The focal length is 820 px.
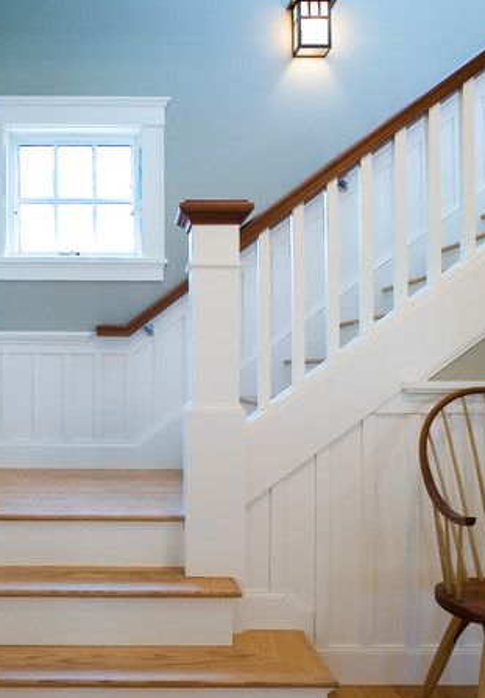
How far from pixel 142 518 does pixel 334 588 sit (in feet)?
2.12

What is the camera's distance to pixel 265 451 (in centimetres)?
253

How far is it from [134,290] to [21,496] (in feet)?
4.31

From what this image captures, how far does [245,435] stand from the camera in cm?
248

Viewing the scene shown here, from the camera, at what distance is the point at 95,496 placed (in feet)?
9.59

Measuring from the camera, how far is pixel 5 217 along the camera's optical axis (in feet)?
12.7

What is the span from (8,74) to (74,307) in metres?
1.13

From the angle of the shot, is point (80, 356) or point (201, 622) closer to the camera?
point (201, 622)

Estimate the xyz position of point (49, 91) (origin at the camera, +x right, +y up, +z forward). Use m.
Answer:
(-0.91, 1.21, 3.88)

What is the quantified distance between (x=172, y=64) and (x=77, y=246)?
97 centimetres

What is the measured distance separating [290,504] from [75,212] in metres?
2.09

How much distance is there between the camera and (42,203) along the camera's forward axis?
3.98 metres

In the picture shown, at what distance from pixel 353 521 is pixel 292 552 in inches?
8.5

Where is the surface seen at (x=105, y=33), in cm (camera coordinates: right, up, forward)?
(-64, 148, 391)

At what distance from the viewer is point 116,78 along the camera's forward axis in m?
3.90

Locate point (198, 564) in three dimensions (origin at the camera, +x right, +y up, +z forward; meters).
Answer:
(-0.13, -0.66, 2.45)

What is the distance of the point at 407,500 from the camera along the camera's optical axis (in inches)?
102

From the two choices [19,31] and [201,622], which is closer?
[201,622]

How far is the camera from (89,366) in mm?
3825

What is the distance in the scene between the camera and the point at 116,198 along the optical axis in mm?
4004
